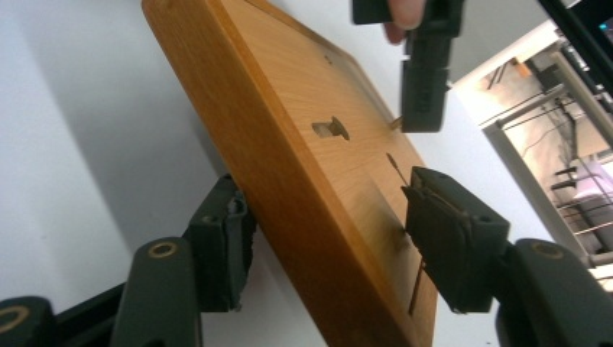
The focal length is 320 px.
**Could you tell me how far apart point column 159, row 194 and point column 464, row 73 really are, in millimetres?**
1791 millimeters

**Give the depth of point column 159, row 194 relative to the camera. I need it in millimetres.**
120 millimeters

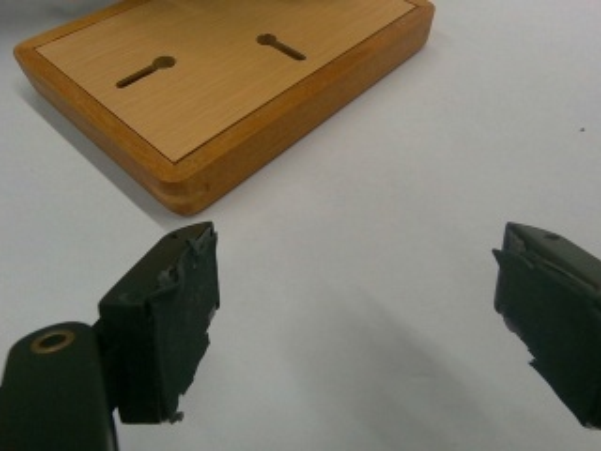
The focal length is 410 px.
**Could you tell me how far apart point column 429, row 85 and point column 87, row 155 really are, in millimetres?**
165 millimeters

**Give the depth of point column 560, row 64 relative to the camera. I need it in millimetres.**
216 millimeters

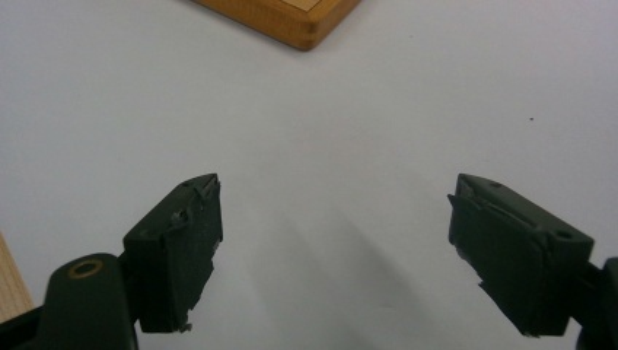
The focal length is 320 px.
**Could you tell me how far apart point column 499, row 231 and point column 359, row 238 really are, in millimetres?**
65 millimeters

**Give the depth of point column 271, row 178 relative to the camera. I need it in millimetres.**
143 millimeters

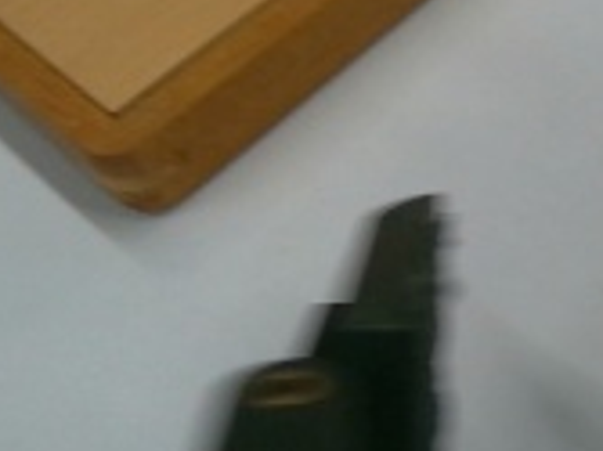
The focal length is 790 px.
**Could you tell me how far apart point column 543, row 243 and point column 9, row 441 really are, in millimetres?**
101 millimeters

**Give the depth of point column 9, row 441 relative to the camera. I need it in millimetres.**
150 millimeters

